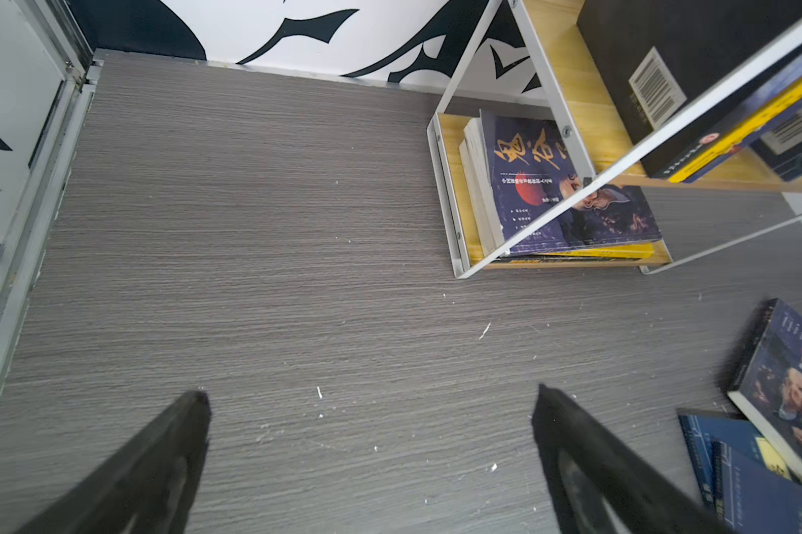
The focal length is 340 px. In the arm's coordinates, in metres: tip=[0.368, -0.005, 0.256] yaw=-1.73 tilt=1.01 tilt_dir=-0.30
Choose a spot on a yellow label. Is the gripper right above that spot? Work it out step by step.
Yellow label: at (743, 127)
Going straight down, the gripper lands at: (306, 424)
Error right in the picture ≈ 0.205 m
Error up in the picture ≈ 0.128 m
Picture right, in the arm's axes = (cos(yaw), sin(yaw)) = (cos(-1.73), sin(-1.73)) = (-0.159, -0.987)
Picture up, in the arm's axes = (-sin(yaw), cos(yaw)) = (0.987, -0.159)
Move = error right × picture right + error up × picture up = 0.205 × (-0.159, -0.987) + 0.128 × (0.987, -0.159) = (0.094, -0.223) m
Goal = tip + move = (0.368, -0.005) + (0.094, -0.223) = (0.462, -0.228) m
Length of the move = √(0.094² + (-0.223)²) = 0.242 m
Lined up (within 0.02 m)? 0.242 ≥ 0.02, so no
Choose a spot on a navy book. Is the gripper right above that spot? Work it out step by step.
Navy book: at (534, 178)
Going straight down, the gripper lands at: (306, 424)
Error right in the picture ≈ 0.218 m
Error up in the picture ≈ 0.215 m
Picture right, in the arm's axes = (cos(yaw), sin(yaw)) = (cos(-1.73), sin(-1.73)) = (-0.159, -0.987)
Picture up, in the arm's axes = (-sin(yaw), cos(yaw)) = (0.987, -0.159)
Move = error right × picture right + error up × picture up = 0.218 × (-0.159, -0.987) + 0.215 × (0.987, -0.159) = (0.178, -0.249) m
Goal = tip + move = (0.368, -0.005) + (0.178, -0.249) = (0.546, -0.254) m
Length of the move = √(0.178² + (-0.249)²) = 0.306 m
Lined up (within 0.02 m)? 0.306 ≥ 0.02, so no
